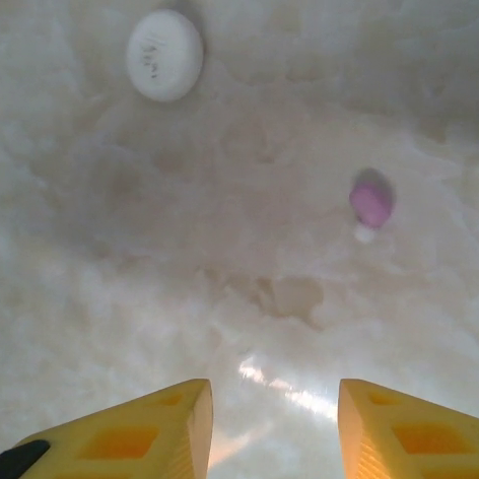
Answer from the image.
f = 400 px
Find the distance between the loose lilac plastic earbud and the camera. Answer in inches.
7.2
how much sideways and how much vertical for the gripper to target the loose lilac plastic earbud
Answer in inches. Positive means right and up.
+1.7, +0.5
